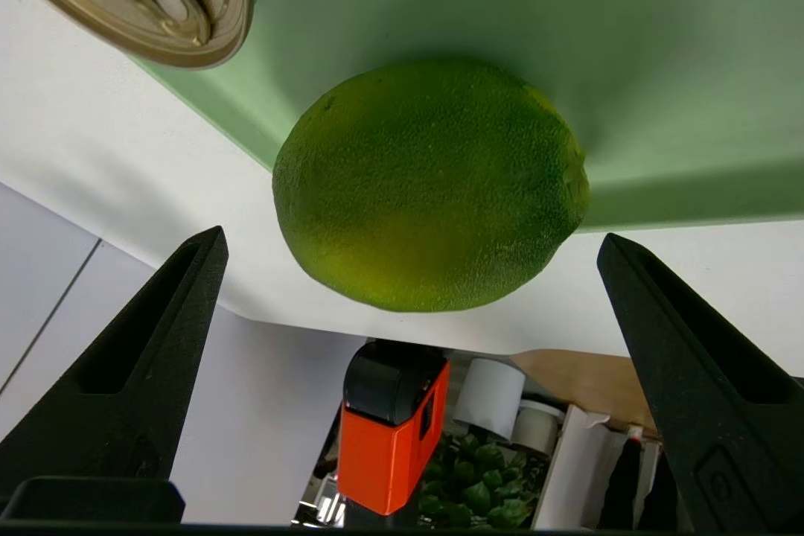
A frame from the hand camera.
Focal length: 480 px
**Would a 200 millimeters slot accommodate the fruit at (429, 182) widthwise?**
Yes

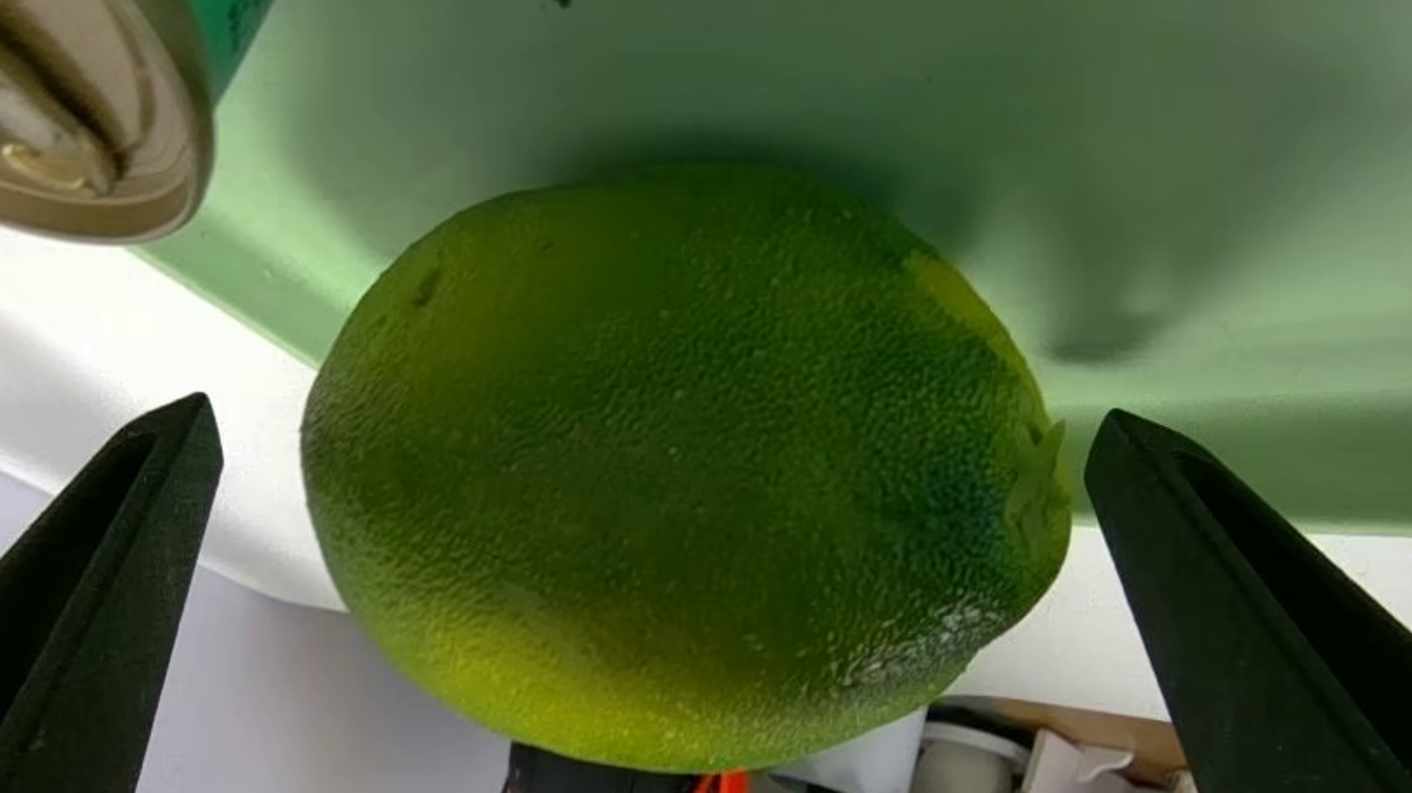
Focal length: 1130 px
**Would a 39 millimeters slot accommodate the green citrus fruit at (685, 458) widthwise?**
No

